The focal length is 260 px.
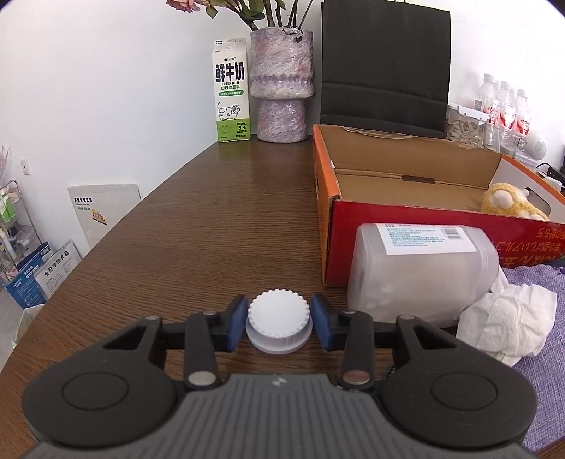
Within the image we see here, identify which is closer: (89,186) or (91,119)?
(91,119)

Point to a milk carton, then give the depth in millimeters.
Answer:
(231, 95), 489 millimeters

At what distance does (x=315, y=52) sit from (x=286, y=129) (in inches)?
7.49

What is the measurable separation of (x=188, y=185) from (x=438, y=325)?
34.1 centimetres

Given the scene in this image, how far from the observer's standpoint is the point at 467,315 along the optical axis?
119mm

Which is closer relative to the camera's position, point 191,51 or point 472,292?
point 472,292

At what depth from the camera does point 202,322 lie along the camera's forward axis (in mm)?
91

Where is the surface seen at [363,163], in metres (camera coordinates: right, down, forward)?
(0.120, -0.105, 0.357)

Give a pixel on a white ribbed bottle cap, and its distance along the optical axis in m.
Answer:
(278, 320), 0.144 m

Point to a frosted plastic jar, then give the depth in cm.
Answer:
[424,272], 12.1 cm

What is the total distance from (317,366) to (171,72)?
0.722 m

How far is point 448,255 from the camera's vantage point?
0.116m

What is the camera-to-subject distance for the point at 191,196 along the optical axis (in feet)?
1.059

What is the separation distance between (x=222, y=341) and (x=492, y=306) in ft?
0.452

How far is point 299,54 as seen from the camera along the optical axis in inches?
16.12

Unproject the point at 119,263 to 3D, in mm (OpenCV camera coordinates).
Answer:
(-151, 26, 214)

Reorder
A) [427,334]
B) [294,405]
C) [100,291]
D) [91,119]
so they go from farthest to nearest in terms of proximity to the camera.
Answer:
[91,119] > [100,291] > [427,334] > [294,405]

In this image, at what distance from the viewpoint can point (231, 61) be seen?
17.62 inches

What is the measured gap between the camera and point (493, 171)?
330 mm

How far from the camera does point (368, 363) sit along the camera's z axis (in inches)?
2.56
